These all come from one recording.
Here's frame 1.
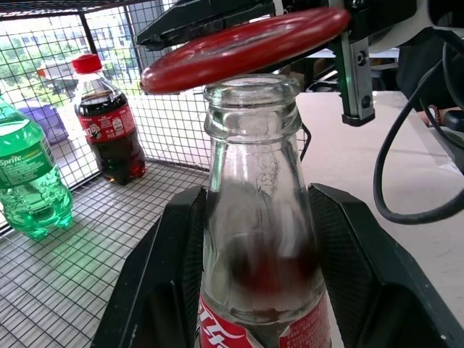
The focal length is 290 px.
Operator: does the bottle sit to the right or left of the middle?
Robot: left
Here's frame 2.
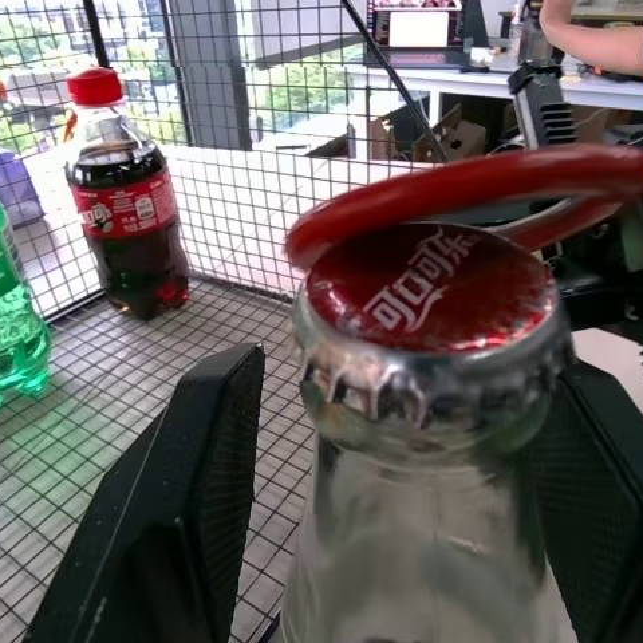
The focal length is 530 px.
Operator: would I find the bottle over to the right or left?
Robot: left
